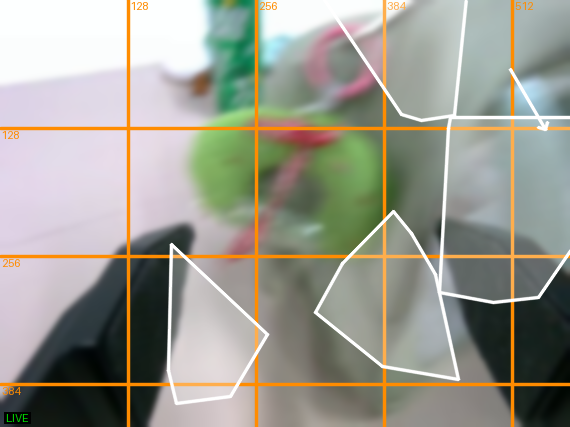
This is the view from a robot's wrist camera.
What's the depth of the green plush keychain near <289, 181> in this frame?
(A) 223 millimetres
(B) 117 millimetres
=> B
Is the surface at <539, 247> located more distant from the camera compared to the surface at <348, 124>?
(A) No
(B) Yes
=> A
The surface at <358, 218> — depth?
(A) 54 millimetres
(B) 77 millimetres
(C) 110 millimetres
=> C
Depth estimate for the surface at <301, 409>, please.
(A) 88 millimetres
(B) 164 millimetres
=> B
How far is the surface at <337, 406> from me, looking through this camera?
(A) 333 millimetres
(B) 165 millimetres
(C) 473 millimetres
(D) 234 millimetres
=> B
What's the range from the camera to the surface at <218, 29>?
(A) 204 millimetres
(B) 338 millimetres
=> B
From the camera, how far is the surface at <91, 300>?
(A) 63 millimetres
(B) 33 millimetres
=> A
